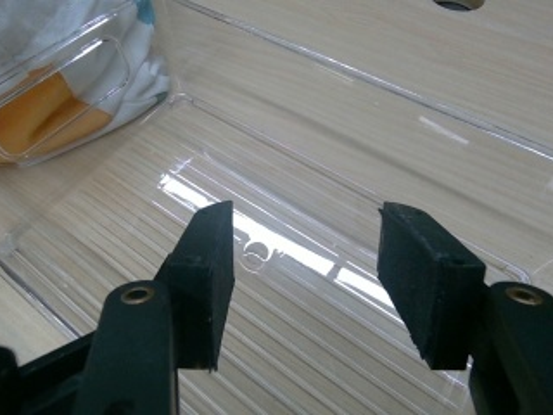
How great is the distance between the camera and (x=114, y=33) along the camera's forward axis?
0.733ft

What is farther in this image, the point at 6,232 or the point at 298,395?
the point at 6,232

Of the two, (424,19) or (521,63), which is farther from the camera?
(424,19)

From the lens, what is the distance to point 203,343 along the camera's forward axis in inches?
2.95

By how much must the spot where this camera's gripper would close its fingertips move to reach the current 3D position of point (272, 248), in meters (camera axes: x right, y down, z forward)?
(-0.011, 0.016, 0.098)

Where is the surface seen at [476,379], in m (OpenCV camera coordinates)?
(0.038, 0.032, 0.070)

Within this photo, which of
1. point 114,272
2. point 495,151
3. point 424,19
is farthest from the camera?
point 424,19

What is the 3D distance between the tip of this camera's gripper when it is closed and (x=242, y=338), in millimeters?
96

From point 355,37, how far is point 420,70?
64 mm

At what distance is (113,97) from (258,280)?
15.7 cm

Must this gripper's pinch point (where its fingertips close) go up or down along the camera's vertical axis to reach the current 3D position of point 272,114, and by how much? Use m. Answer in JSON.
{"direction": "up", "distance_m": 0.072}

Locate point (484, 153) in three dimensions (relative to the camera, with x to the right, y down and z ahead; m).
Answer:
(0.137, -0.036, 0.246)

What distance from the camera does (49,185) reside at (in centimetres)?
23.7

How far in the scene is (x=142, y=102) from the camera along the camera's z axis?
0.264 metres

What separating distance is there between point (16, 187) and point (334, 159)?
204mm

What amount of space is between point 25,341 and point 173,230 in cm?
9.0

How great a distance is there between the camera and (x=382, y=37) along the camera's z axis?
1.037 feet

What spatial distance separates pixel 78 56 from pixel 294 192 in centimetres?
14.6

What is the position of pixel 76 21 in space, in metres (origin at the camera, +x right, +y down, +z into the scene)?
(-0.107, -0.099, 0.199)

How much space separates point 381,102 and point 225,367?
0.206 metres

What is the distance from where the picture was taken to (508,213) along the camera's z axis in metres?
0.221

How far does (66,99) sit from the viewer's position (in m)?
0.224

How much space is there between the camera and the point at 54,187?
23.6cm

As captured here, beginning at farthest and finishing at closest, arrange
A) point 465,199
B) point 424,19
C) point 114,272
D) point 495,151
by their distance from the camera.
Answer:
point 424,19, point 495,151, point 465,199, point 114,272

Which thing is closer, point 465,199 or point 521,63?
point 465,199

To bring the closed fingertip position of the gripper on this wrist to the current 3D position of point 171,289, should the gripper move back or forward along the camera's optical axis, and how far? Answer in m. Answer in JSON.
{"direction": "back", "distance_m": 0.040}

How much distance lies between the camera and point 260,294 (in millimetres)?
196
